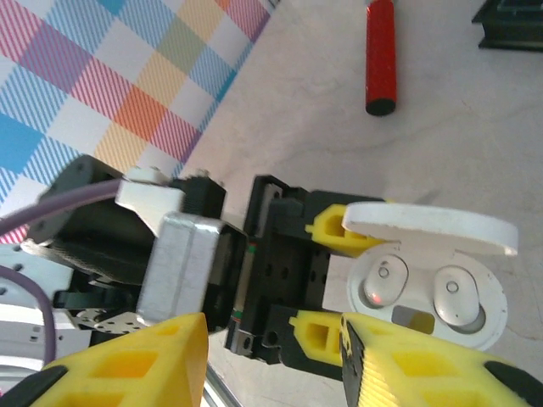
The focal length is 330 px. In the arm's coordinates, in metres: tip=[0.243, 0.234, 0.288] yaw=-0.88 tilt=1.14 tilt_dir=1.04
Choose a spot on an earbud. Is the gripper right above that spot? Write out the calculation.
Earbud: pixel (383, 284)
Going straight down, the gripper lands at: (468, 384)
Offset right in the image ≈ 0.014 m, after correcting for the viewing angle (in raw pixels, the point is left of the landing spot)
Offset up in the image ≈ 0.026 m
Image right, in the arm's axes = (cos(yaw), sin(yaw)) = (cos(-0.88), sin(-0.88)) = (0.637, -0.771)
Image up, in the arm's axes = (-sin(yaw), cos(yaw)) = (0.771, 0.637)
Move = offset right × image right + offset up × image up = 0.014 × (0.637, -0.771) + 0.026 × (0.771, 0.637) = (0.029, 0.006) m
New position = tip + move = (0.243, 0.234) + (0.029, 0.006) = (0.272, 0.240) m
Length of the move = √(0.029² + 0.006²) = 0.030 m
Lined up (within 0.02 m)? 0.030 ≥ 0.02, so no
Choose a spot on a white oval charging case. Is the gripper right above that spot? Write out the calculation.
White oval charging case: pixel (433, 237)
Going straight down, the gripper lands at: (468, 384)
Offset right in the image ≈ 0.041 m, after correcting for the viewing angle (in raw pixels, the point is left of the landing spot)
Offset up in the image ≈ 0.032 m
Image right, in the arm's axes = (cos(yaw), sin(yaw)) = (cos(-0.88), sin(-0.88)) = (0.637, -0.771)
Image up, in the arm's axes = (-sin(yaw), cos(yaw)) = (0.771, 0.637)
Move = offset right × image right + offset up × image up = 0.041 × (0.637, -0.771) + 0.032 × (0.771, 0.637) = (0.051, -0.011) m
New position = tip + move = (0.243, 0.234) + (0.051, -0.011) = (0.294, 0.223) m
Length of the move = √(0.051² + (-0.011)²) = 0.052 m
Lined up (within 0.02 m)? 0.052 ≥ 0.02, so no
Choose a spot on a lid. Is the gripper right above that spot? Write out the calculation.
Lid: pixel (461, 231)
Going straight down, the gripper lands at: (468, 384)
Offset right in the image ≈ 0.051 m, after correcting for the viewing angle (in raw pixels, the point is left of the landing spot)
Offset up in the image ≈ 0.028 m
Image right, in the arm's axes = (cos(yaw), sin(yaw)) = (cos(-0.88), sin(-0.88)) = (0.637, -0.771)
Image up, in the arm's axes = (-sin(yaw), cos(yaw)) = (0.771, 0.637)
Move = offset right × image right + offset up × image up = 0.051 × (0.637, -0.771) + 0.028 × (0.771, 0.637) = (0.054, -0.021) m
New position = tip + move = (0.243, 0.234) + (0.054, -0.021) = (0.297, 0.213) m
Length of the move = √(0.054² + (-0.021)²) = 0.058 m
Lined up (within 0.02 m)? 0.058 ≥ 0.02, so no
